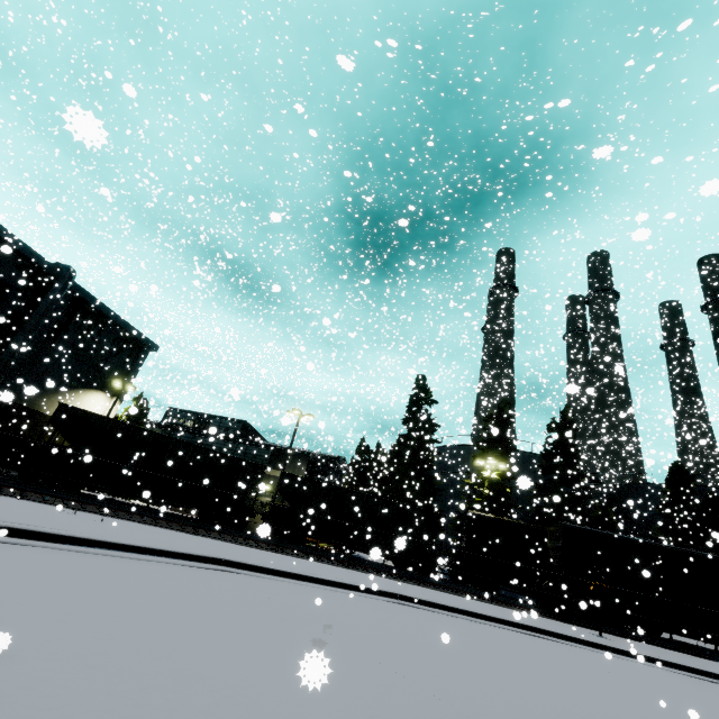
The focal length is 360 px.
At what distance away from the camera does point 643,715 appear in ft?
21.7

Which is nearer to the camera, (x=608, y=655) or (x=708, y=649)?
(x=608, y=655)

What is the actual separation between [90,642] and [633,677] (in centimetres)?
1340

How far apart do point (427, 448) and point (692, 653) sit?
73.1 feet

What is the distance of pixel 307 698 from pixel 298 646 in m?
1.83

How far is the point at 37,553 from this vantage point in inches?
280

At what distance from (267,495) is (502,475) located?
2122 centimetres

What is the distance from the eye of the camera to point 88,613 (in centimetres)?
474

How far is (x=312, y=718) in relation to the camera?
3.52 meters

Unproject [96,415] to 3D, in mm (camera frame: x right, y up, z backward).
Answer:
(-14908, -3147, -20344)

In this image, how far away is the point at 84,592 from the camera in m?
5.51

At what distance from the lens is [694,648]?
1989cm

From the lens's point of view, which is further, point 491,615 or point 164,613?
point 491,615

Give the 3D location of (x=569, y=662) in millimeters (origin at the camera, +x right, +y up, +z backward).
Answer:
(5787, -8363, -9930)

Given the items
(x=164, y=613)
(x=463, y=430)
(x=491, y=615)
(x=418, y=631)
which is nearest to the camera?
(x=164, y=613)

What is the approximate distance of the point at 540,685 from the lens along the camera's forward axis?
6836 mm

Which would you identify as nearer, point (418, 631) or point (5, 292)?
point (418, 631)

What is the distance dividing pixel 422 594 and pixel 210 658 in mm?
12788

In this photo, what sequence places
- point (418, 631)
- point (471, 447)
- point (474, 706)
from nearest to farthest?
point (474, 706)
point (418, 631)
point (471, 447)

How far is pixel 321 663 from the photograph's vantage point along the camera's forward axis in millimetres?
1707

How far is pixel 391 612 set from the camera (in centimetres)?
1052

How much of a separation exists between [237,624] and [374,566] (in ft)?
54.1

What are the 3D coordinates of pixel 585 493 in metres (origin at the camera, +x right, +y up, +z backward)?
(22.81, -13.53, -36.22)
